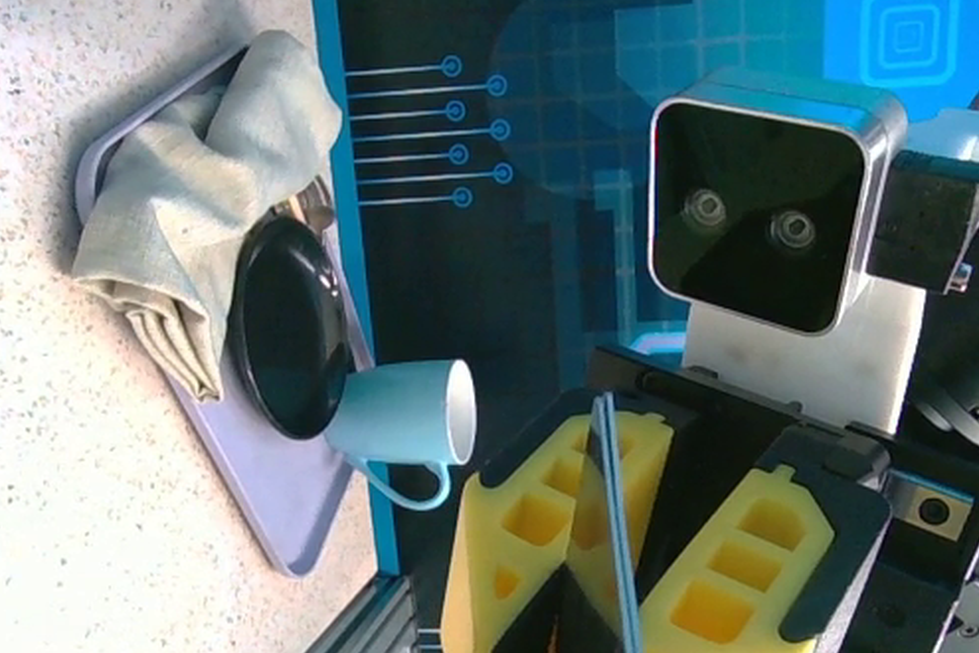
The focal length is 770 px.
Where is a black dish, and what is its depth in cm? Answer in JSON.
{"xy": [285, 327], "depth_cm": 51.6}
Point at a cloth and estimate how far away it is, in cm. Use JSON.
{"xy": [220, 157], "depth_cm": 39.7}
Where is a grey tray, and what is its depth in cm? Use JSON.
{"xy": [285, 483], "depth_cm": 53.2}
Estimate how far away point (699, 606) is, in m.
0.12
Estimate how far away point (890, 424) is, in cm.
16.9
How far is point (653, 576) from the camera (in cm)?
17.0
